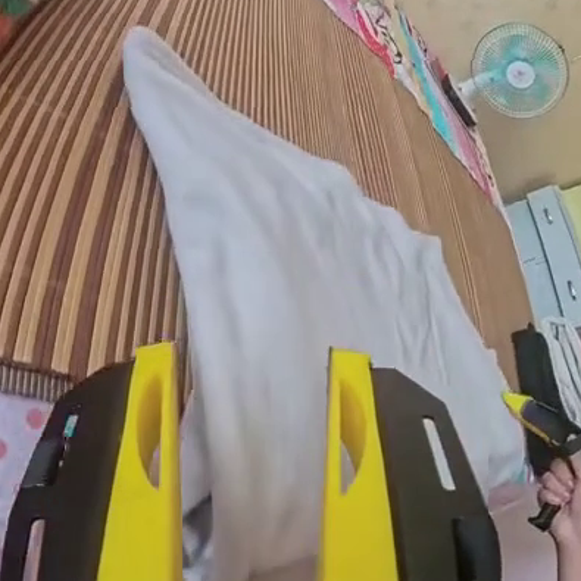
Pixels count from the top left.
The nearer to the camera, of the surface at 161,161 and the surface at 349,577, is the surface at 349,577.
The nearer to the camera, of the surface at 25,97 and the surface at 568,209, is the surface at 25,97.
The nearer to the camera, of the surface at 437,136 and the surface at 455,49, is the surface at 437,136.
